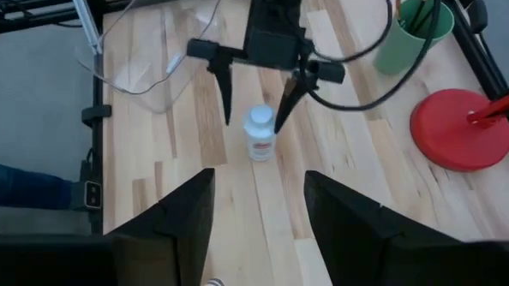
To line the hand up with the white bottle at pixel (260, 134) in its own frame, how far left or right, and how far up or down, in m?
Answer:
0.022 metres to the right / 0.076 metres down.
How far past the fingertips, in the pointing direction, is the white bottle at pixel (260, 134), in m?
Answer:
0.249 metres.
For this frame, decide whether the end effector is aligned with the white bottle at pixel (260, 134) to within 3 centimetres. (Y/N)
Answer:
N.
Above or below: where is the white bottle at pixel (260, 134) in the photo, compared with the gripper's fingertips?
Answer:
Above.
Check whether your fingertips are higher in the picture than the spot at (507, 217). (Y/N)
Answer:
Y.
